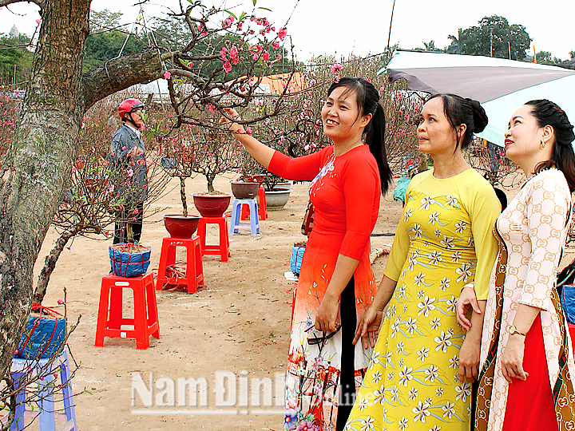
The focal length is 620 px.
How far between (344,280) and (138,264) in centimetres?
254

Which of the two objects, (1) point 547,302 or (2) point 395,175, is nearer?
(1) point 547,302

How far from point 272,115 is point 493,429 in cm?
131

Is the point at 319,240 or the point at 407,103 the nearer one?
the point at 319,240

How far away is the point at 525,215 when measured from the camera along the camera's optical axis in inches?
78.7

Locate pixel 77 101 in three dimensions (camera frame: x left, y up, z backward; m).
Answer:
(0.70, 0.38, -2.12)

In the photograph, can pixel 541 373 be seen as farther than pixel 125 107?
No

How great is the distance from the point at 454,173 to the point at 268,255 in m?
5.67

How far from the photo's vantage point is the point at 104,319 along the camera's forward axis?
4.53 meters

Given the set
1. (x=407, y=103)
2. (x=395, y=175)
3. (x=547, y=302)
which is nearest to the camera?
(x=547, y=302)

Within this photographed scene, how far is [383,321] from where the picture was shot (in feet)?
7.94

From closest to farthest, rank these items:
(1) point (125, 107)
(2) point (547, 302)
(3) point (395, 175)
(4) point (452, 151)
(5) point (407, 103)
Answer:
(2) point (547, 302)
(4) point (452, 151)
(1) point (125, 107)
(5) point (407, 103)
(3) point (395, 175)

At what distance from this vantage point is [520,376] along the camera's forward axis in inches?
76.3

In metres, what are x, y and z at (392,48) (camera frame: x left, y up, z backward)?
(-1.68, 2.67, -9.89)

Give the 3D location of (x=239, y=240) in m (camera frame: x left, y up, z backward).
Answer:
(0.68, -0.35, -8.83)

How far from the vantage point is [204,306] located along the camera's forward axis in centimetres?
564

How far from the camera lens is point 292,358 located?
2.54m

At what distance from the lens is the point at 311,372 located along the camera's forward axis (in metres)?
2.51

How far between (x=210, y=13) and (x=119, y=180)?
3.30 m

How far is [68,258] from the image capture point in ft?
24.4

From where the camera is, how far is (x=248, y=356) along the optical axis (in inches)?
172

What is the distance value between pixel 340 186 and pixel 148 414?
1856mm

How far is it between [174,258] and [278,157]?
145 inches
